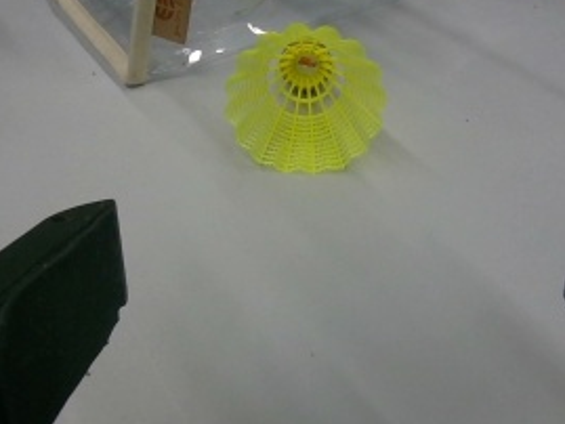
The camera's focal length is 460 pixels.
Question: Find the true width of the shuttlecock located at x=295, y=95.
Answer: 6.4 centimetres.

